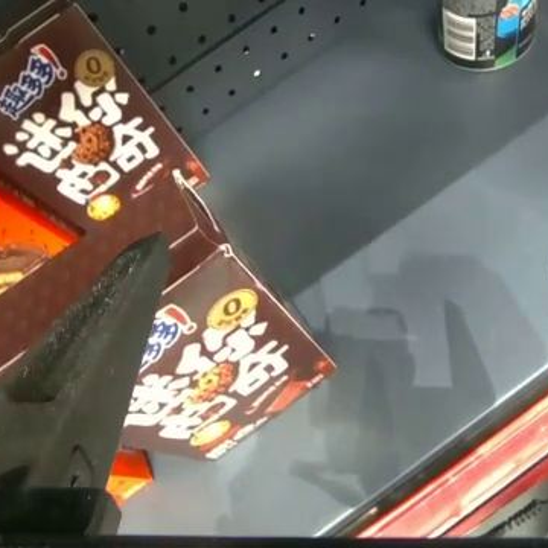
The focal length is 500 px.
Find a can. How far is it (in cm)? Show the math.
Pixel: (486, 25)
Edges: (440, 35), (533, 35)
Apparent size = 533 - 440 = 93 px
Physical size ≈ 6.1 cm
Depth = focal length · physical size / apparent size = 500 · 6.1 / 93 = 32.8 cm
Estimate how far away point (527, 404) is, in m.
0.26
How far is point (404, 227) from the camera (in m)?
0.32
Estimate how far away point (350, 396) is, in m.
0.28
